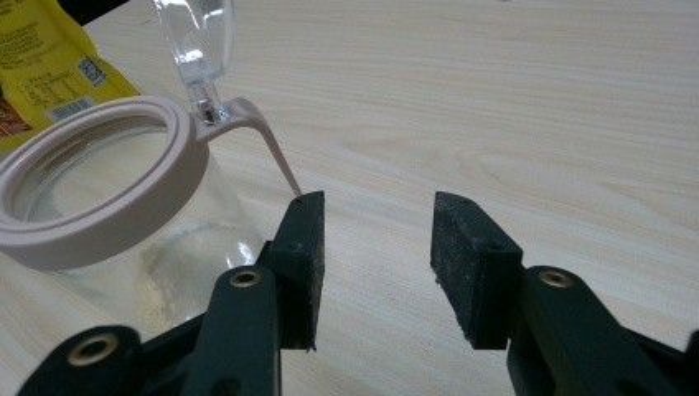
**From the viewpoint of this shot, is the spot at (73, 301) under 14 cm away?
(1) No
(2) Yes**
1

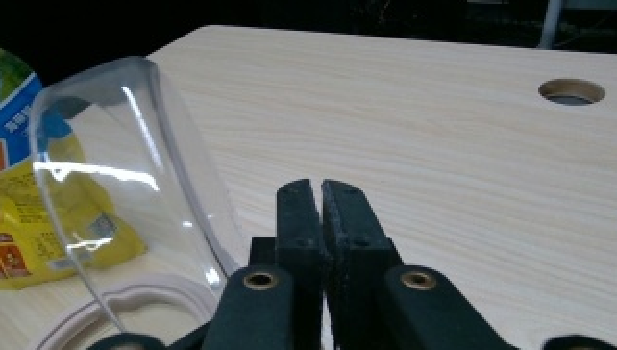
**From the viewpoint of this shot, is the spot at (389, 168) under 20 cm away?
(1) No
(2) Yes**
1

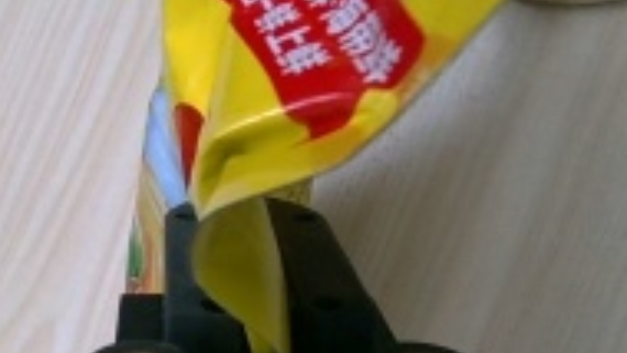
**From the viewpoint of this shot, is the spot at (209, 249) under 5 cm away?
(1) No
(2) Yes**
1

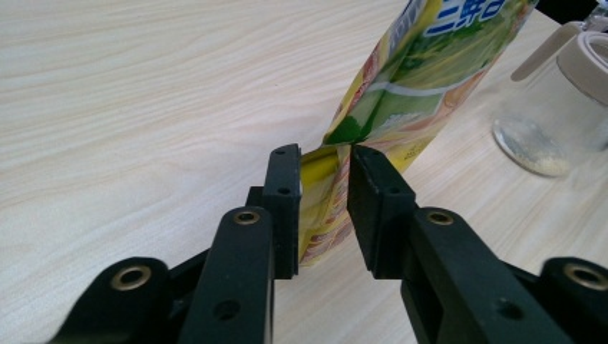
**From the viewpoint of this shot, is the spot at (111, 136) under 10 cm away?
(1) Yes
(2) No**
2

